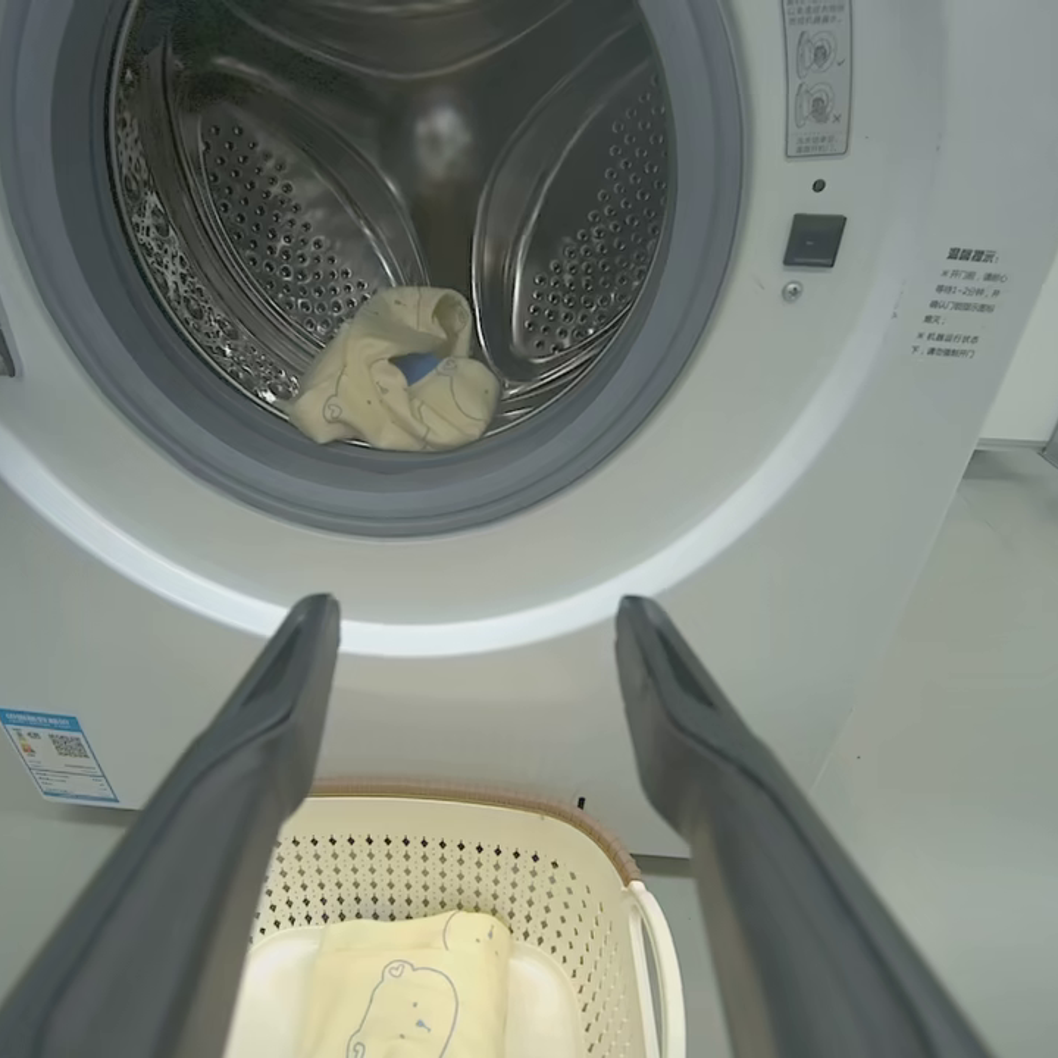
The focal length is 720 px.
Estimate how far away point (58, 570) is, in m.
0.423
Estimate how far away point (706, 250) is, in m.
0.305
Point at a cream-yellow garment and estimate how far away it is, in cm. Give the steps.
Pixel: (409, 989)
Edge pixels: (310, 984), (507, 984)
Size in the image = 507 - 310 = 197 px
Real size ~ 13.3 cm
Depth = focal length * real size / size in the image = 720 * 13.3 / 197 = 48.6 cm
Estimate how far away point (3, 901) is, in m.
0.532
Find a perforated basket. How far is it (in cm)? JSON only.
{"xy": [396, 854], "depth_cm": 47.7}
